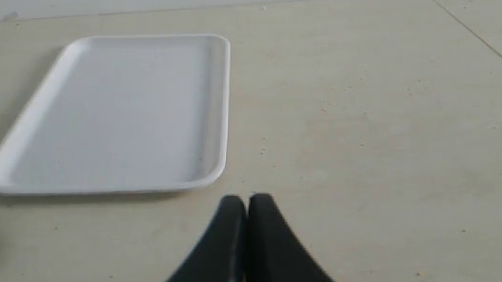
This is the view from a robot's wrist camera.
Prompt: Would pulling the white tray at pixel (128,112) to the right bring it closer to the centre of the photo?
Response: yes

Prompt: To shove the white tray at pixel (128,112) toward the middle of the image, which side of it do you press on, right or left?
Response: left

